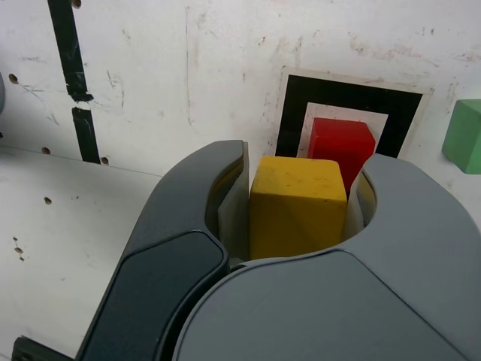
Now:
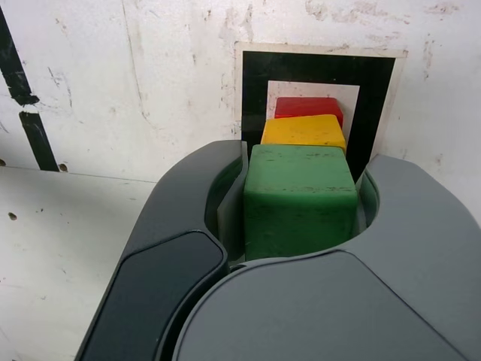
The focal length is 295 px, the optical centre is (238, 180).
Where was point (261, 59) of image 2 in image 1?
[304, 83]
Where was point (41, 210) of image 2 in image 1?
[77, 197]
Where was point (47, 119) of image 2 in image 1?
[97, 116]
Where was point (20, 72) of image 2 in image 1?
[80, 72]
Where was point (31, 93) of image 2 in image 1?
[87, 92]
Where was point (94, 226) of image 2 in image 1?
[124, 216]
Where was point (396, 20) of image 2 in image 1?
[427, 63]
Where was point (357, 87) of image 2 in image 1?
[386, 116]
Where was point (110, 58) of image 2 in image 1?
[166, 68]
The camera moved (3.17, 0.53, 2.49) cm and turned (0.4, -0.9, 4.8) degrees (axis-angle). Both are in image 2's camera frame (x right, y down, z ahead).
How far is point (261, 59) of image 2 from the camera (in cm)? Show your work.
Match in image 1: (304, 83)
Lens distortion: small
Without the rotation = (304, 83) rotated by (-0.4, 0.9, -4.8) degrees = (300, 80)
Shift in x = 300 − 261 = 39 px
Pixels from centre = 300 − 238 = 62 px
Depth = (focal length × move right − pixels from centre × move ahead) / shift = (295 × 3.17 − 62 × 2.49) / 39 = (935.15 − 154.38) / 39 = 780.77 / 39 = 20.0 cm
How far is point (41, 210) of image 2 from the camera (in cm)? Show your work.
Match in image 1: (77, 197)
Lens distortion: small
Without the rotation = (77, 197) rotated by (-0.4, 0.9, -4.8) degrees = (85, 212)
Shift in x = 85 − 41 = 44 px
Pixels from centre = 85 − 238 = -153 px
Depth = (focal length × move right − pixels from centre × move ahead) / shift = (295 × 3.17 − (-153) × 2.49) / 44 = (935.15 − (-380.97)) / 44 = 1316.12 / 44 = 29.9 cm
